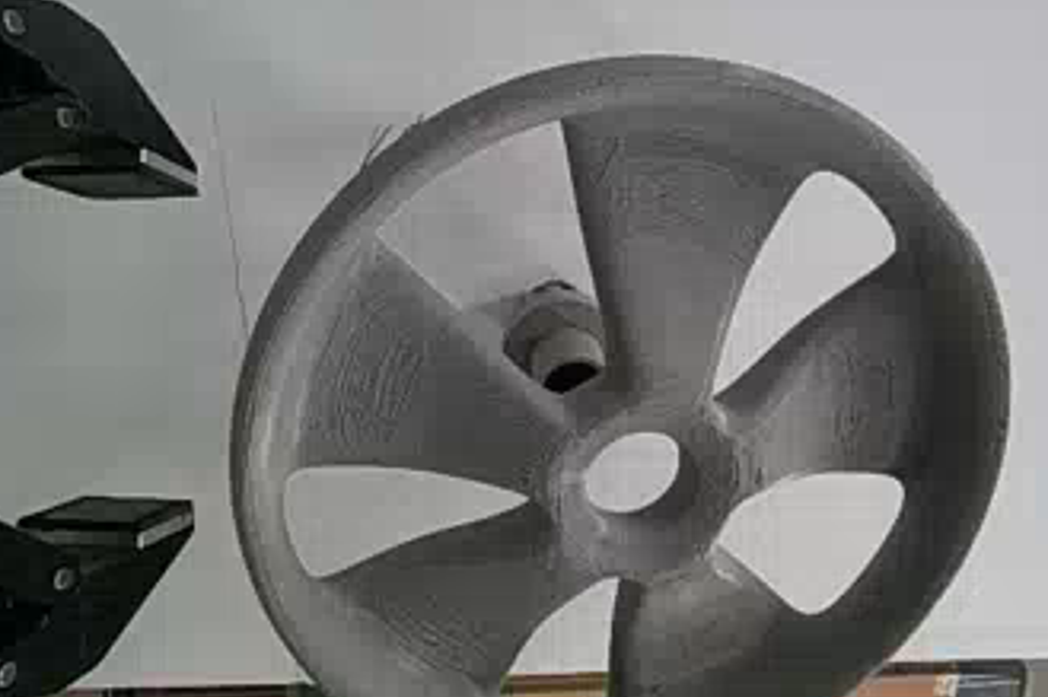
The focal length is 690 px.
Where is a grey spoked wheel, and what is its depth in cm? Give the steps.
Pixel: (377, 386)
Endpoints: (240, 389), (1004, 389)
Apparent size = 1004 − 240 = 764 px
Real size ≈ 26.7 cm
Distance from the camera = focal length × real size / apparent size = 690 × 26.7 / 764 = 24.1 cm
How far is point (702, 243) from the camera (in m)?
0.23
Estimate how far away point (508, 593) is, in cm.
26.7
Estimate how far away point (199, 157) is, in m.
0.41
